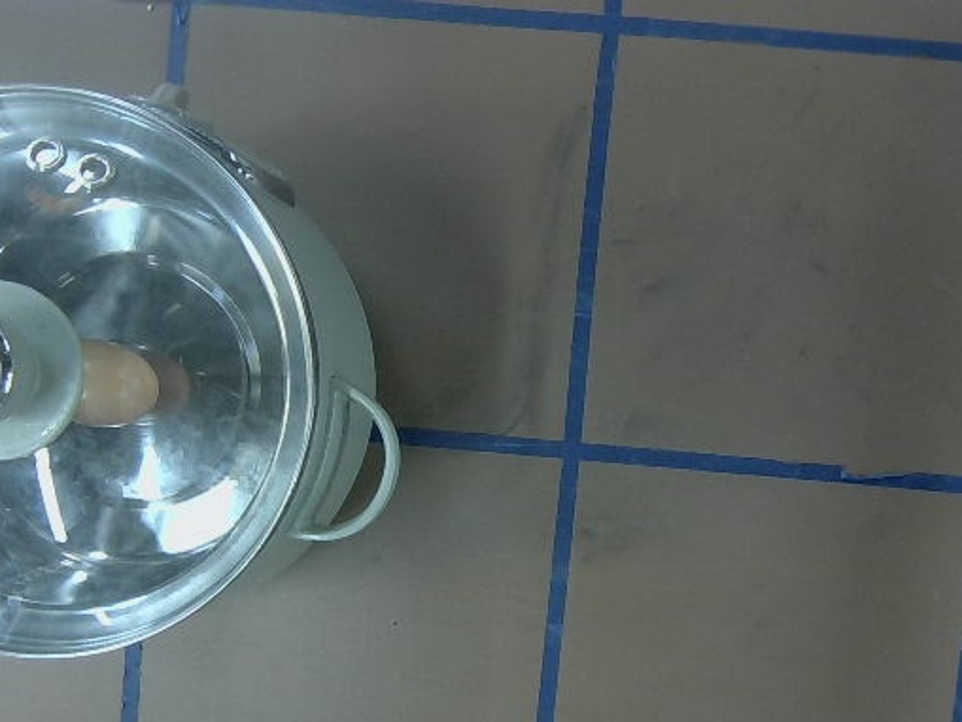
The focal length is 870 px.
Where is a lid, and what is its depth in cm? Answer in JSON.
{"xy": [108, 348], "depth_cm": 42.2}
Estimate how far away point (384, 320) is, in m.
0.49
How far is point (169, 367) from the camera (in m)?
0.45
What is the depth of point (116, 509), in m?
0.45
